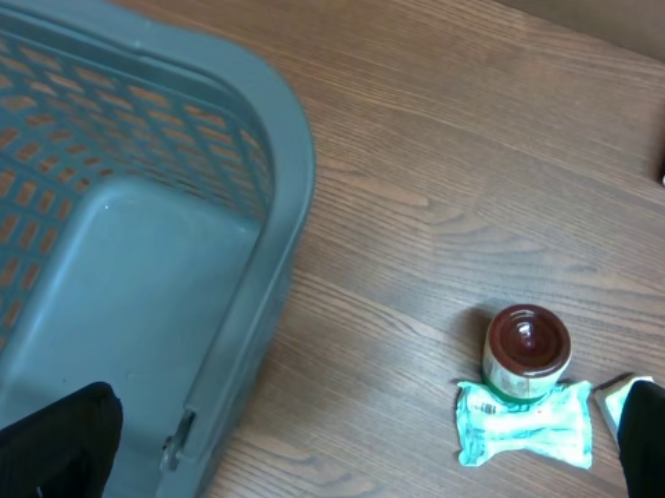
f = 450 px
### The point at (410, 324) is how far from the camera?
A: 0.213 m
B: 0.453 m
B

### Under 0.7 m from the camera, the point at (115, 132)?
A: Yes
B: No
A

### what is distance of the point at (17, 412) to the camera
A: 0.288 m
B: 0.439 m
B

